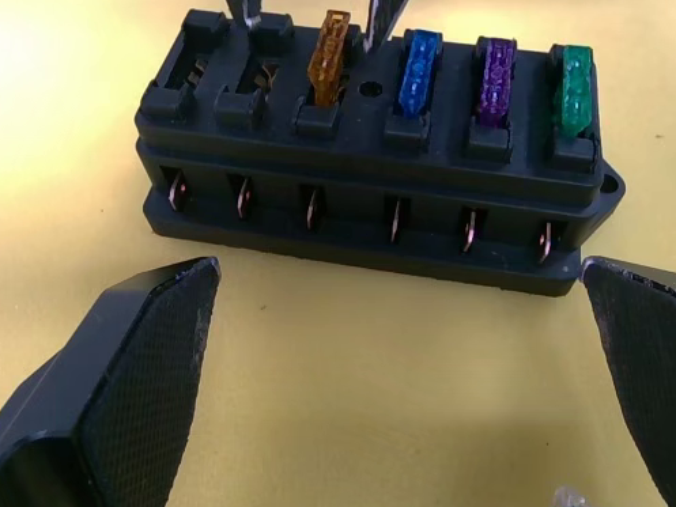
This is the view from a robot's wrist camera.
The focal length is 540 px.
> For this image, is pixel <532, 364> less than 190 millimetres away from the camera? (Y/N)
Y
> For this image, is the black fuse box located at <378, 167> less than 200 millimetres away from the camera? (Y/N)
Y
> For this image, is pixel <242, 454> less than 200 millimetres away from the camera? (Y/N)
Y
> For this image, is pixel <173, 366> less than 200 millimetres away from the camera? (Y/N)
Y
